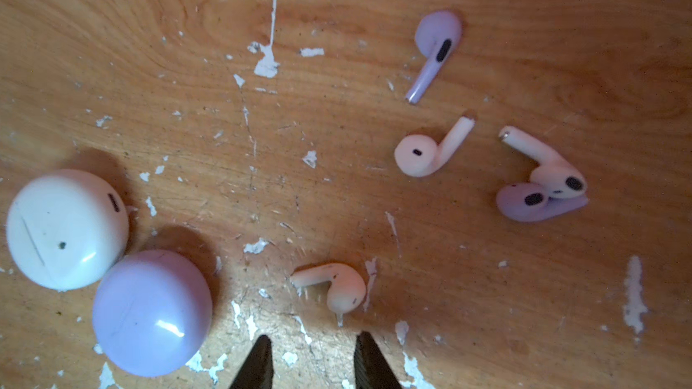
Query: During a right-to-left gripper sweep in the camera's view, is the white earbud at (x=421, y=157) reached before or after the gripper's present spot?
Result: before
Query: Splitting the picture with one vertical line so the white earbud at (x=421, y=157) and the cream earbud at (x=556, y=175) land on different sides, which side gets the white earbud at (x=421, y=157): right or left?
Result: left
Query: Say someone nudges the cream earbud at (x=556, y=175) straight away from the middle of the picture. Would it slide right or left?
Result: right
